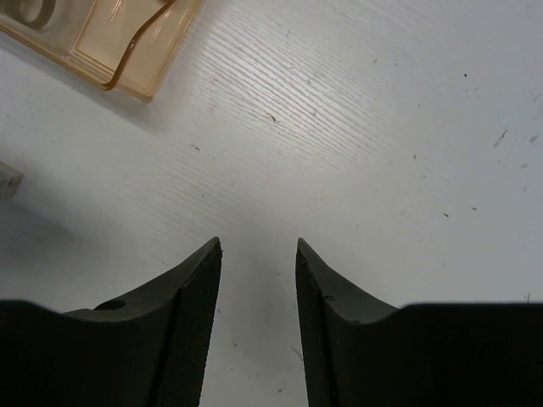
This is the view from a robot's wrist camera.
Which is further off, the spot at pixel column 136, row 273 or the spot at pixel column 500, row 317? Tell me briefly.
The spot at pixel column 136, row 273, I'd say.
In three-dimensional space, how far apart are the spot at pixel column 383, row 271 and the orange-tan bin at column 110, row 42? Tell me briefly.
Roughly 269 mm.
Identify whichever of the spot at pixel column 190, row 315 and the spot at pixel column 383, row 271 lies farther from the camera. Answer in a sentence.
The spot at pixel column 383, row 271, it's more distant.
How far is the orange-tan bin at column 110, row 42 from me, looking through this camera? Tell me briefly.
241 mm from the camera.
